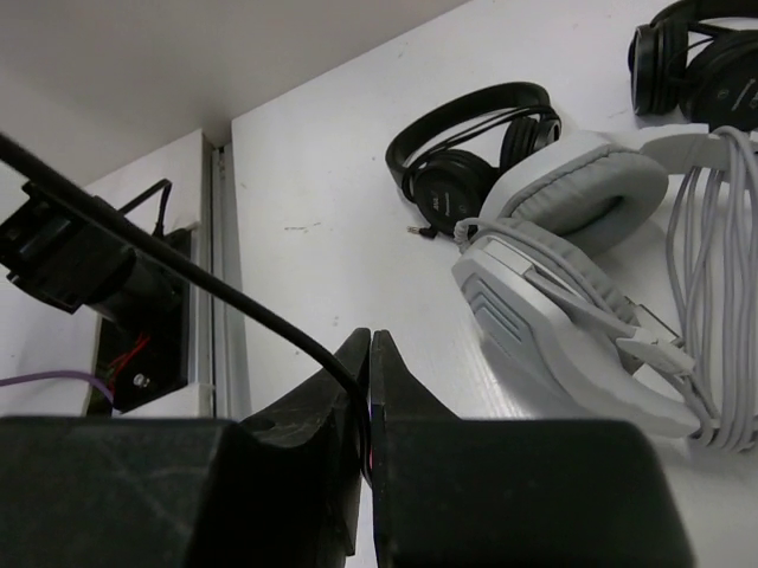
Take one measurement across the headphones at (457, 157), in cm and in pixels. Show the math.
True span ≈ 14.9 cm
Opposite edges: (408, 198), (542, 88)
Apparent span = √((542 − 408)² + (198 − 88)²) = 173 px
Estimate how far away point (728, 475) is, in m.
0.237
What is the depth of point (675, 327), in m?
0.286
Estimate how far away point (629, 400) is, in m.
0.217
